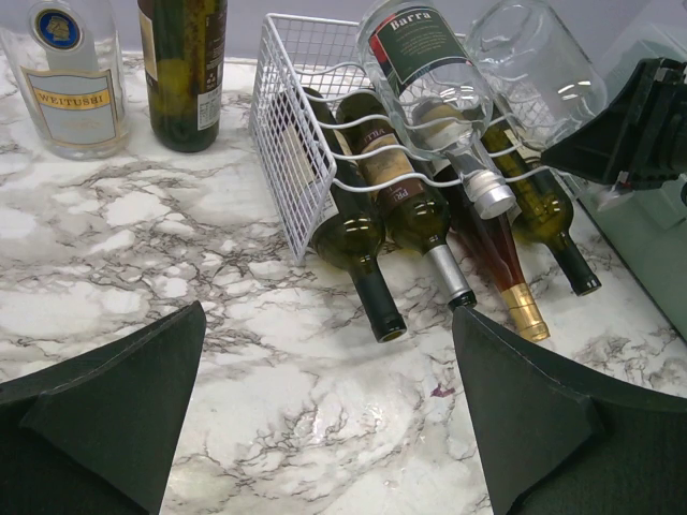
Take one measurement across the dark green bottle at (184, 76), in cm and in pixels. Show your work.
Physical span: about 7.1 cm
Edge pixels: (146, 76), (221, 76)
Span in the image = 221 - 146 = 75 px
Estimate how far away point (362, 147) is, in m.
0.477
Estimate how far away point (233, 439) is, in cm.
33.4
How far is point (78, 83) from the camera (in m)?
0.358
